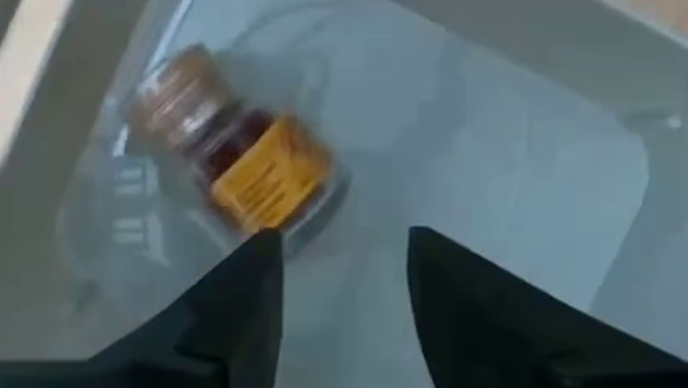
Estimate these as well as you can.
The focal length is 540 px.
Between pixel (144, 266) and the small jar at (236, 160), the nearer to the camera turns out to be the small jar at (236, 160).
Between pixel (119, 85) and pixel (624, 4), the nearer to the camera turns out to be pixel (119, 85).
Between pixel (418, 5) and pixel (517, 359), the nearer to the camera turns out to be pixel (517, 359).
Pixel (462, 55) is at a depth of 0.180 m.
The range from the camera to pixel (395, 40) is 0.175 m.
